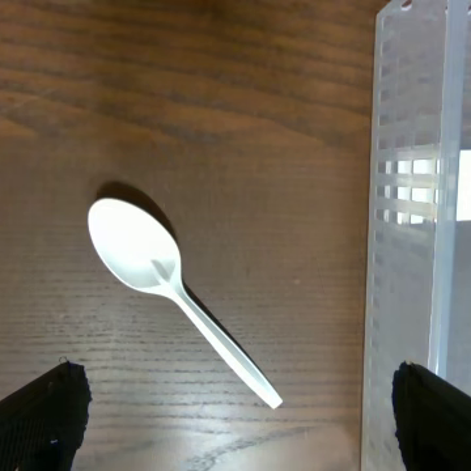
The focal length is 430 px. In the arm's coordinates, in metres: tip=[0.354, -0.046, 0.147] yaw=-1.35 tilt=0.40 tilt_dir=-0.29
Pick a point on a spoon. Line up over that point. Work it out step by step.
Spoon: at (135, 246)
Where the gripper would land: (180, 265)
Error right in the picture ≈ -0.025 m
Error up in the picture ≈ 0.012 m
Picture right, in the arm's axes = (cos(yaw), sin(yaw)) = (cos(-1.35), sin(-1.35)) = (0.219, -0.976)
Picture up, in the arm's axes = (-sin(yaw), cos(yaw)) = (0.976, 0.219)
Move = error right * picture right + error up * picture up = -0.025 * (0.219, -0.976) + 0.012 * (0.976, 0.219) = (0.006, 0.027) m
New position = tip + move = (0.354, -0.046) + (0.006, 0.027) = (0.360, -0.019) m
Length of the move = sqrt(0.006^2 + 0.027^2) = 0.028 m
Lined up already (within 0.02 m)? 0.028 >= 0.02, so no
